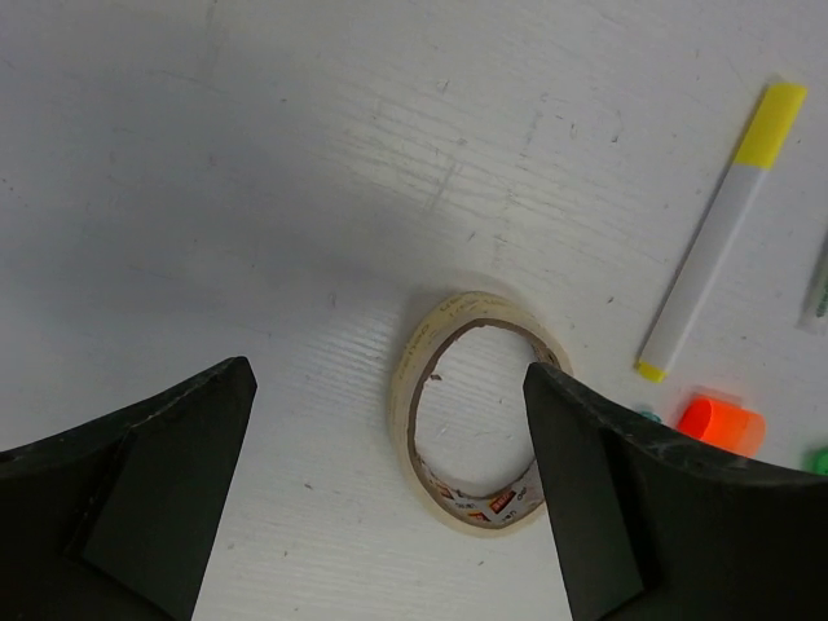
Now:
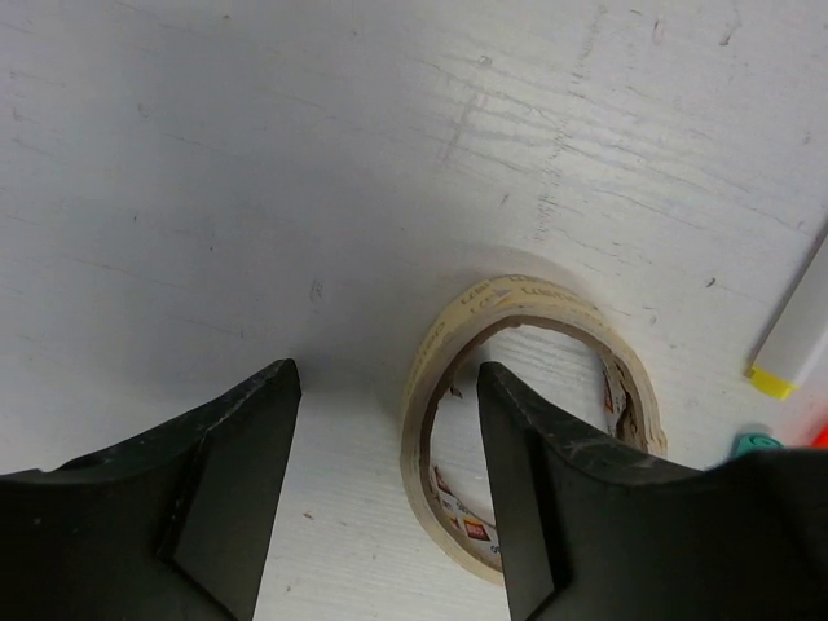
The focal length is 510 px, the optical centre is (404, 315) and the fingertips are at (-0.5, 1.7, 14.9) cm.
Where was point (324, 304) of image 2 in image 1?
[336, 311]
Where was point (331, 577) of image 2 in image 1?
[323, 541]
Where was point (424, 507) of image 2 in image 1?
[411, 474]
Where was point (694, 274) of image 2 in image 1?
[599, 294]
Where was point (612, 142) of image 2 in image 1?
[544, 201]
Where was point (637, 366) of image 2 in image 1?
[563, 358]
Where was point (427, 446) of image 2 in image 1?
[414, 419]
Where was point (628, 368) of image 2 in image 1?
[557, 359]
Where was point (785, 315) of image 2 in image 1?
[659, 323]
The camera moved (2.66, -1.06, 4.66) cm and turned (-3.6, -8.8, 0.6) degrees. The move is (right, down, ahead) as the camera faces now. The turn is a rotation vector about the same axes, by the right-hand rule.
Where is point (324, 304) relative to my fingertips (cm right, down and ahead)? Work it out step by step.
Match in image 1: (336, 311)
Lens distortion: small
Without the rotation = (336, 311) rotated by (3.6, 8.8, -0.6) degrees = (414, 279)
Disparity in x = 414 - 324 = 90 px
Pixels from centre = 414 - 404 = 10 px
Depth = (focal length * move right - pixels from centre * move ahead) / disparity = (510 * 2.66 - 10 * 4.66) / 90 = (1356.6 - 46.6) / 90 = 1310 / 90 = 14.6 cm
Right of the camera = (x - centre x) * depth / focal length = (324 - 404) * 14.6 / 510 = -2.3 cm
Down from the camera = (y - centre y) * depth / focal length = (304 - 315) * 14.6 / 510 = -0.3 cm
Offset = (right, down, depth) - fingertips = (-2.3, -0.3, 14.6) - (-0.5, 1.7, 14.9) = (-1.8, -2.0, -0.3) cm
If I closed now, would that point be between the fingertips? maybe
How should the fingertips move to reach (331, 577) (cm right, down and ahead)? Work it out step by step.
Match in image 1: (323, 541)
Lens distortion: small
Without the rotation = (323, 541) rotated by (3.6, 8.8, -0.6) degrees = (405, 502)
Disparity in y = 502 - 577 = -75 px
Pixels from centre = 502 - 315 = 187 px
Depth = (focal length * move down - pixels from centre * move ahead) / disparity = (510 * (-1.06) - 187 * 4.66) / (-75) = (-540.6 - 871.42) / (-75) = -1412.02 / (-75) = 18.8 cm
Right of the camera = (x - centre x) * depth / focal length = (331 - 404) * 18.8 / 510 = -2.7 cm
Down from the camera = (y - centre y) * depth / focal length = (577 - 315) * 18.8 / 510 = 9.7 cm
Offset = (right, down, depth) - fingertips = (-2.7, 9.7, 18.8) - (-0.5, 1.7, 14.9) = (-2.2, 8.0, 3.9) cm
If I closed now, would that point be between the fingertips? no
